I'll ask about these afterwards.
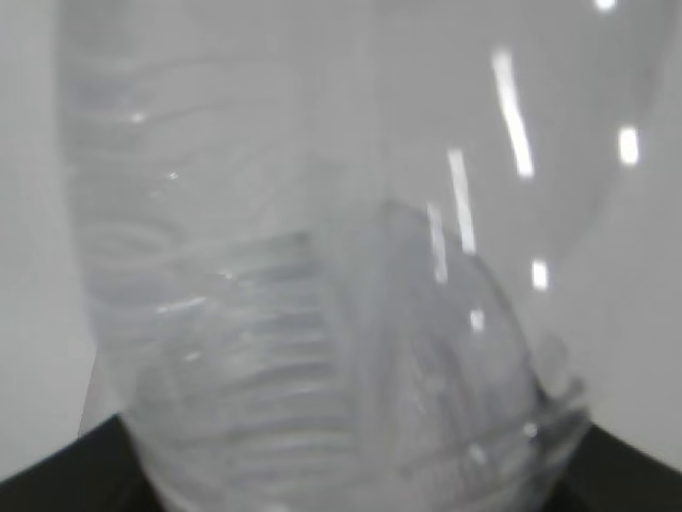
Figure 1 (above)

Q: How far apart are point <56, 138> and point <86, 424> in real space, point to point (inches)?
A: 9.3 in
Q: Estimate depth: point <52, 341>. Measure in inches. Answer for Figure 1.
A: 16.5 in
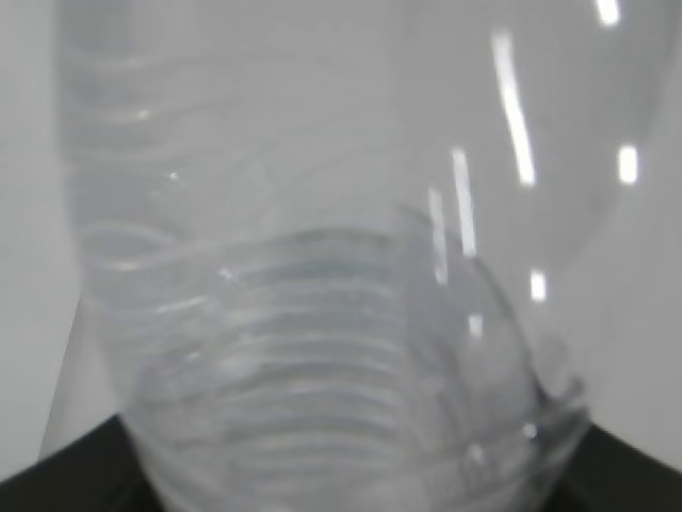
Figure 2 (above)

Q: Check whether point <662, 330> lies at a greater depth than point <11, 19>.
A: no
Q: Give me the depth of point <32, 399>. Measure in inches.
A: 16.5 in
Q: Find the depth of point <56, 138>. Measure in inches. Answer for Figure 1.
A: 17.2 in
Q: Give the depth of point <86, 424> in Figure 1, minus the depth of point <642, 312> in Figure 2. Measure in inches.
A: 4.0 in
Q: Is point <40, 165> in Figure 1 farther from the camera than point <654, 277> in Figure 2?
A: yes
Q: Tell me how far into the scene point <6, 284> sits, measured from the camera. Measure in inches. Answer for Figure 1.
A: 14.8 in
